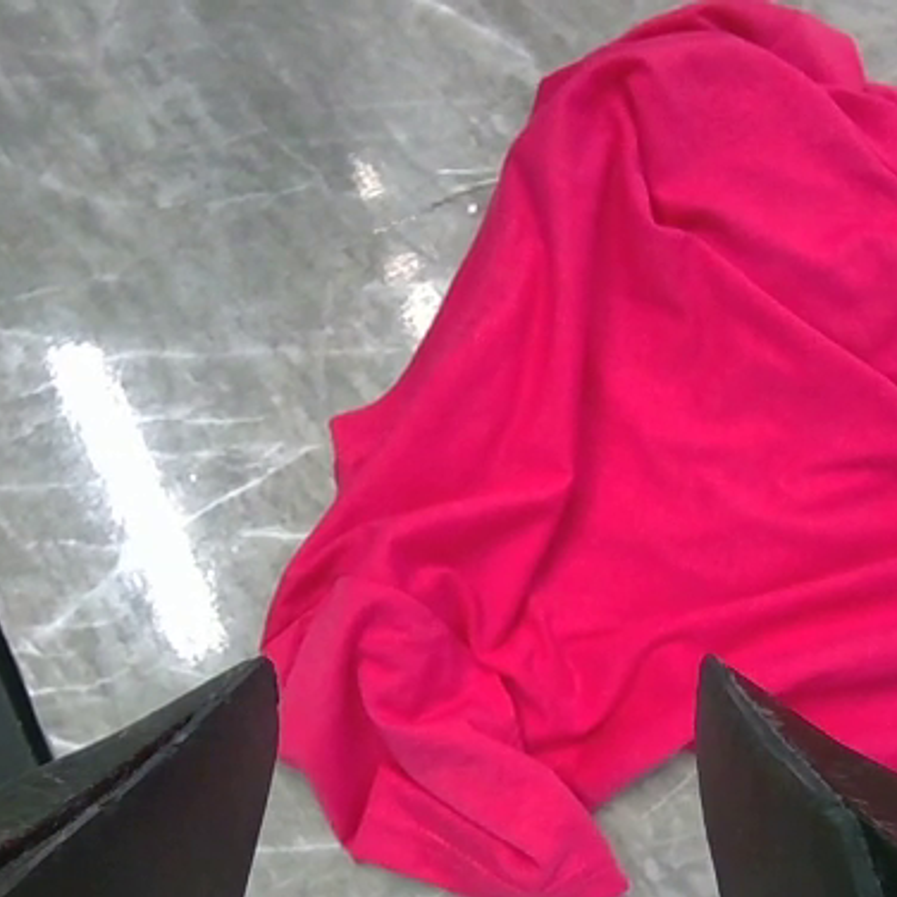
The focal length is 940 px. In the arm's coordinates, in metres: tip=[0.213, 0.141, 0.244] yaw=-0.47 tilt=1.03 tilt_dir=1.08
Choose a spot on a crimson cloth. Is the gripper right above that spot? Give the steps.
Crimson cloth: pixel (826, 392)
Spot straight below the gripper: (484, 703)
Gap right in the image ~ 0.140 m
Gap up in the image ~ 0.127 m
Image right, in the arm's axes = (cos(yaw), sin(yaw)) = (cos(-0.47), sin(-0.47)) = (0.892, -0.453)
Image up, in the arm's axes = (-sin(yaw), cos(yaw)) = (0.453, 0.892)
Move = gap right * image right + gap up * image up = 0.140 * (0.892, -0.453) + 0.127 * (0.453, 0.892) = (0.182, 0.050) m
Goal = tip + move = (0.213, 0.141) + (0.182, 0.050) = (0.395, 0.191) m
Length of the move = sqrt(0.182**2 + 0.050**2) = 0.189 m
Lined up (within 0.02 m)? 0.189 >= 0.02, so no
